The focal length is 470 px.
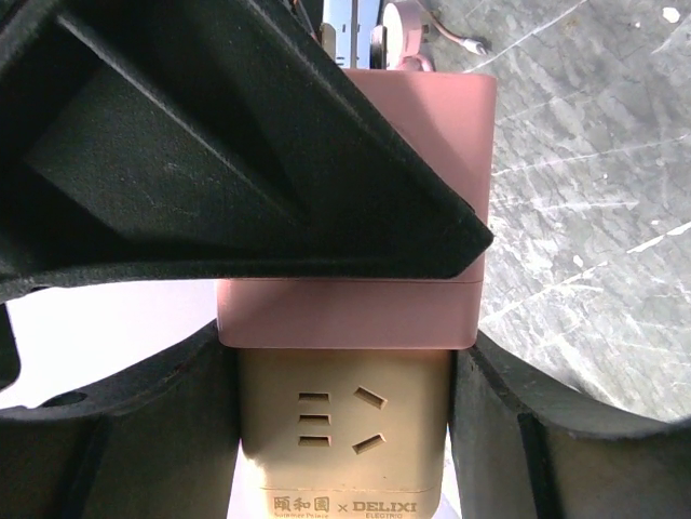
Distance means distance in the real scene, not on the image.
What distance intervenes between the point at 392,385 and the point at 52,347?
0.643 meters

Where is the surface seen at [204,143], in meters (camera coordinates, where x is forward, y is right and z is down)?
(0.080, -0.024, -0.020)

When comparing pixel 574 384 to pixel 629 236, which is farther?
pixel 574 384

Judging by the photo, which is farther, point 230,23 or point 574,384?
point 574,384

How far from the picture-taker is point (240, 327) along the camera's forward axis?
10.6 centimetres

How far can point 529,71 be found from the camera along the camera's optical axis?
0.276 meters

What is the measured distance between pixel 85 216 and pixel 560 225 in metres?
0.278

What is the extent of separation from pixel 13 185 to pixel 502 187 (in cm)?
30.4

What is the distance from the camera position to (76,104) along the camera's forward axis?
0.081 meters

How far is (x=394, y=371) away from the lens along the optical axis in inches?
4.42

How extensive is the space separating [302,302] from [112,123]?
5.0cm

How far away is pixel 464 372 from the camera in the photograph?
10.9cm

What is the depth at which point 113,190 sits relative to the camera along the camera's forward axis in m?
0.085

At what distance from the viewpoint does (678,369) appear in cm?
24.5

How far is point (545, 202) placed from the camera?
298 millimetres

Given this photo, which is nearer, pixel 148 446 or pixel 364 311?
pixel 148 446

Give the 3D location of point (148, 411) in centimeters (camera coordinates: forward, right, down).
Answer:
(7.5, -3.1, 2.4)

